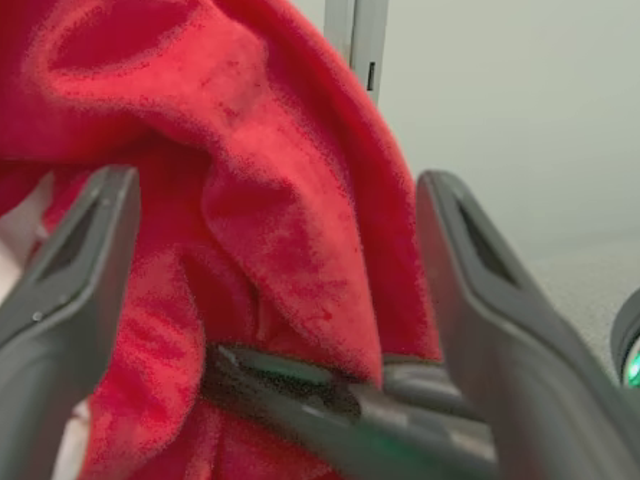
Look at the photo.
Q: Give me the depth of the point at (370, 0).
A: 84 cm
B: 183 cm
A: A
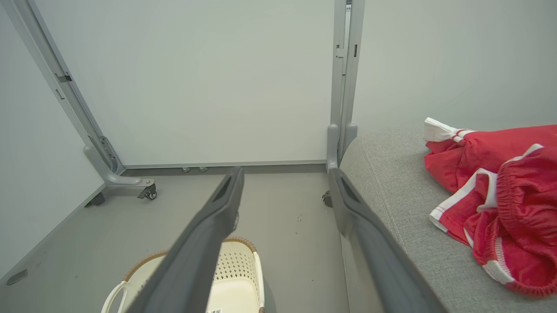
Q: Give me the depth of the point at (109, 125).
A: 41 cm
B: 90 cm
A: B
